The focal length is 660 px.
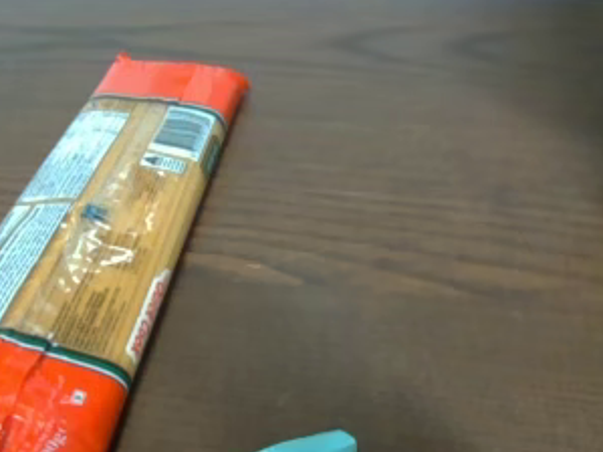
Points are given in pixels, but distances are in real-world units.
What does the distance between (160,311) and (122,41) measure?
29.5 cm

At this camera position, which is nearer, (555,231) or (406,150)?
(555,231)

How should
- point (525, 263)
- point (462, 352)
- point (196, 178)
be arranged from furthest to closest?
1. point (196, 178)
2. point (525, 263)
3. point (462, 352)

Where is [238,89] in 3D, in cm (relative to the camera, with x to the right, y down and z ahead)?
(-4.0, -8.6, 41.6)

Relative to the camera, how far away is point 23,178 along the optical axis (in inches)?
14.56

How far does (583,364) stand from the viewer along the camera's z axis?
269 millimetres

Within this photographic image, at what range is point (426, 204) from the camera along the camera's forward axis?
34.7 cm

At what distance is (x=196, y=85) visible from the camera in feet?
1.299

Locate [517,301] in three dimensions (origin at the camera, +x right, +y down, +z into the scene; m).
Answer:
(0.095, 0.034, 0.295)

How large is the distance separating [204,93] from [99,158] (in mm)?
84

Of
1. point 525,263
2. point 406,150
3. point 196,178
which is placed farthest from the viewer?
point 406,150

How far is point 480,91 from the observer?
0.436m

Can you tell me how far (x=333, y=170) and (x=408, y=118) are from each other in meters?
0.073

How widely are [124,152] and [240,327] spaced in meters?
0.121

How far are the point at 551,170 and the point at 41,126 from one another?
311mm

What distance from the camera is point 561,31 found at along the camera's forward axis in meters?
0.506

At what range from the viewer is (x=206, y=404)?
25.4cm

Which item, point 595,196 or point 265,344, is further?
point 595,196

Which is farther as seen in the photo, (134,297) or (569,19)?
(569,19)

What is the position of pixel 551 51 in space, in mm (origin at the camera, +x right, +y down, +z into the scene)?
(178, -125, 480)

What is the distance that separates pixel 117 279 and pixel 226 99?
0.523 feet

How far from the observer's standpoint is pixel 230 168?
1.227 feet

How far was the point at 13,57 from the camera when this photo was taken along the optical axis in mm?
490
